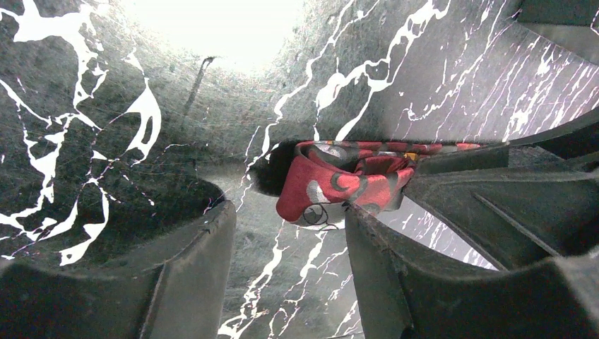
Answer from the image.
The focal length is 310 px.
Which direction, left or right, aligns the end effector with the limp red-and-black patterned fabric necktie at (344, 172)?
Right
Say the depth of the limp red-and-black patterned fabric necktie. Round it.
Roughly 14 cm
